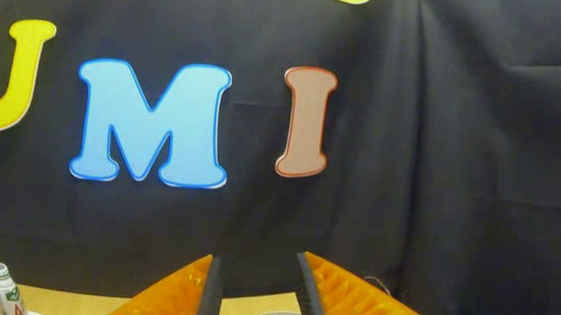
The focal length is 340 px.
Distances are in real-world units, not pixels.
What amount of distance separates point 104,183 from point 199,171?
201 mm

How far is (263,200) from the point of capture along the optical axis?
76.2 cm

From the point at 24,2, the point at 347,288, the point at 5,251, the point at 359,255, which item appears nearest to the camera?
the point at 347,288

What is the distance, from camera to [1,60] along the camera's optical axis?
469 millimetres

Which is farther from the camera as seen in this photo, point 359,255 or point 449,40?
point 359,255

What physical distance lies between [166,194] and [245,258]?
0.265m

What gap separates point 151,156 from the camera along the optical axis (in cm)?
63.5

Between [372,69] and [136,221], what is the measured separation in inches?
27.31

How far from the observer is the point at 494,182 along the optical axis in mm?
635

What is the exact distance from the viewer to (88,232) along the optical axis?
0.612 m

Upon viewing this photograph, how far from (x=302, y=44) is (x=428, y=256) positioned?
686mm

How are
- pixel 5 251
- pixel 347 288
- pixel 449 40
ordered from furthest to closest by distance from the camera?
pixel 449 40 > pixel 5 251 > pixel 347 288

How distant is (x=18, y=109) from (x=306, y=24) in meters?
0.675

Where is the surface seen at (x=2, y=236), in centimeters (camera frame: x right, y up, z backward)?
(-60.2, -23.1, -52.8)

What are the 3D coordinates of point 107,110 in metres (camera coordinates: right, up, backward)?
(-0.336, 0.097, -0.586)

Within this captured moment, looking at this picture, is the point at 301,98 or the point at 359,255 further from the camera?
the point at 359,255

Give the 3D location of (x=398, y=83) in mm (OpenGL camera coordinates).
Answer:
(305, 209, -804)

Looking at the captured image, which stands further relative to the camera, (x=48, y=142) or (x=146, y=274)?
(x=146, y=274)

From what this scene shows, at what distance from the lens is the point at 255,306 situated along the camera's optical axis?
2.488ft

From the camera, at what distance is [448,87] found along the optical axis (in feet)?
2.437

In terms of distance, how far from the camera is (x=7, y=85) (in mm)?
487

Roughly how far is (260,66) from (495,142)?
566 mm

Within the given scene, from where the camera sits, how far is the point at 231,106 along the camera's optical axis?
689 millimetres
